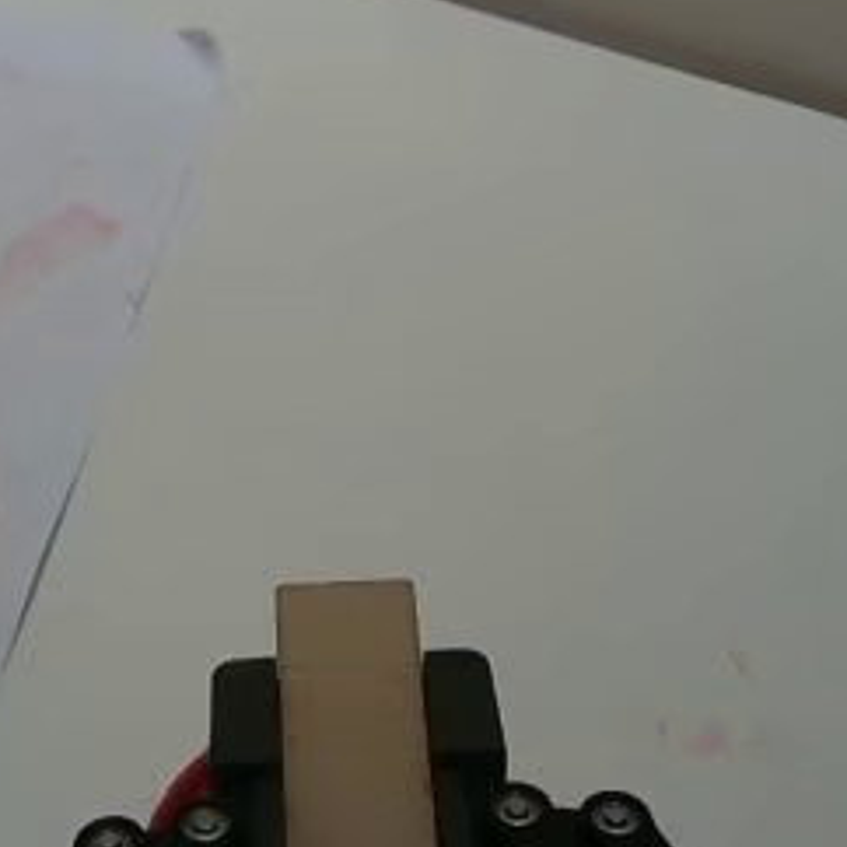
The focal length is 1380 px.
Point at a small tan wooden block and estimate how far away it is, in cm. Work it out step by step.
Pixel: (355, 712)
Edges: (283, 785), (427, 778)
Size in pixels = sqrt((427 - 283)^2 + (785 - 778)^2) = 144 px
Actual size: about 1.6 cm
Depth = focal length * actual size / size in pixels = 1380 * 1.6 / 144 = 15.3 cm
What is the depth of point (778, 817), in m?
0.233
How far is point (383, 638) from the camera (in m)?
0.161
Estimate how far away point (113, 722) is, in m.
0.232
